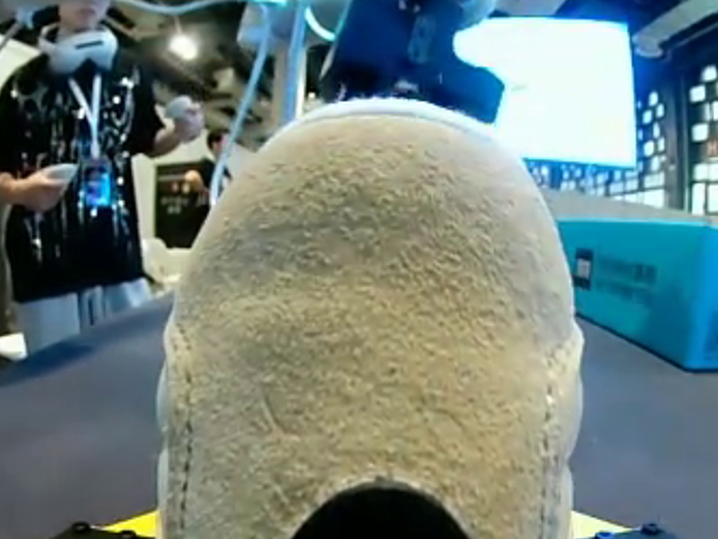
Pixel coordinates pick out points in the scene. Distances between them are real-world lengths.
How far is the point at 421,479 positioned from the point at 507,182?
0.167 feet

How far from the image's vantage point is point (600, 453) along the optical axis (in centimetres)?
20.6

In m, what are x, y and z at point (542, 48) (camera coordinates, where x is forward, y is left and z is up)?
(1.579, -0.719, 0.920)

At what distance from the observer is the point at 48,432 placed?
8.20 inches

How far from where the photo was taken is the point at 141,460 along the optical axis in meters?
0.192

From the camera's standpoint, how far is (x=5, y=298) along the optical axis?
2.033 m

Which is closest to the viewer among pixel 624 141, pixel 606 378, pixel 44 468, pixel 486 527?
pixel 486 527

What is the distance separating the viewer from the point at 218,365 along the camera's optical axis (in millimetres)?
67

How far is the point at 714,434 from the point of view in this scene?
8.40 inches

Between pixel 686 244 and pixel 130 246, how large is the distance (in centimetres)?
114.0

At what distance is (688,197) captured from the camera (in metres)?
4.926

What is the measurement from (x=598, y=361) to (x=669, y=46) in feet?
21.966

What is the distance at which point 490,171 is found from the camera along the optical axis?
0.075m

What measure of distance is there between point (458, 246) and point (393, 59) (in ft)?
0.659

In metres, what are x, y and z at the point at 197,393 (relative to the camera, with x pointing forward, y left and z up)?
(0.067, 0.026, -0.019)

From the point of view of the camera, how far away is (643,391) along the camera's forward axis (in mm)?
298

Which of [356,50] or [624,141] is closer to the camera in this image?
[356,50]

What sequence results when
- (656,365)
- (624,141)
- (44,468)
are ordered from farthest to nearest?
(624,141) → (656,365) → (44,468)

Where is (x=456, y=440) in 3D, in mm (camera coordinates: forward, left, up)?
(62, -14, -25)

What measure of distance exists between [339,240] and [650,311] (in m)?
0.477

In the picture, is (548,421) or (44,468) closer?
(548,421)

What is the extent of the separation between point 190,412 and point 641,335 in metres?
0.505

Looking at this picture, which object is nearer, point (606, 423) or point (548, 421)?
point (548, 421)
